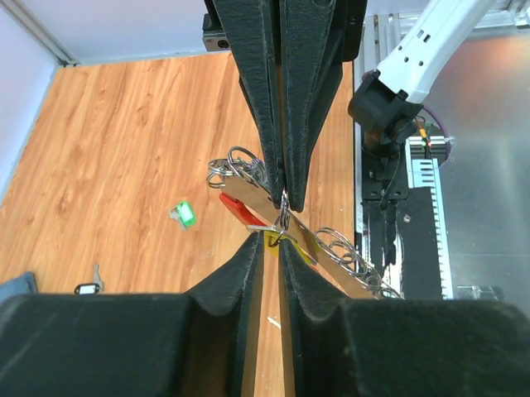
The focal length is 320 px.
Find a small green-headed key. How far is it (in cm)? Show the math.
Position in the image: (185, 215)
Edges: (175, 205), (193, 225)
Size in the image = √((193 - 175)² + (225 - 205)²) = 27 px
Real size ≈ 4.9 cm
Depth = focal length × real size / size in the image = 320 × 4.9 / 27 = 58.1 cm
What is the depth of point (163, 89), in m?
0.70
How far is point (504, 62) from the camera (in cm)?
57.2
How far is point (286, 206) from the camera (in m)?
0.14
